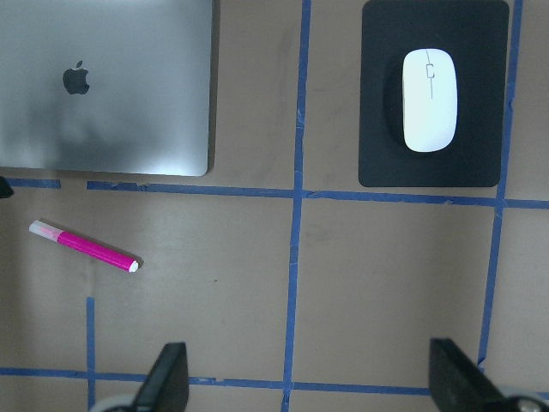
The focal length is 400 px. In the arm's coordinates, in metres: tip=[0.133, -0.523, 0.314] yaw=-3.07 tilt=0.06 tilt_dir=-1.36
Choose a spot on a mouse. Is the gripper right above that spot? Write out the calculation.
Mouse: pixel (430, 99)
Where the gripper would land: (289, 241)
Gap right in the picture ≈ 0.155 m
Gap up in the picture ≈ 0.156 m
Picture right, in the arm's axes = (cos(yaw), sin(yaw)) = (cos(-3.07), sin(-3.07)) = (-0.997, -0.072)
Picture up, in the arm's axes = (-sin(yaw), cos(yaw)) = (0.072, -0.997)
Move = gap right × picture right + gap up × picture up = 0.155 × (-0.997, -0.072) + 0.156 × (0.072, -0.997) = (-0.143, -0.167) m
Target = tip + move = (0.133, -0.523) + (-0.143, -0.167) = (-0.010, -0.690) m
Length of the move = √((-0.143)² + (-0.167)²) = 0.220 m
Lined up (within 0.02 m)? 0.220 ≥ 0.02, so no
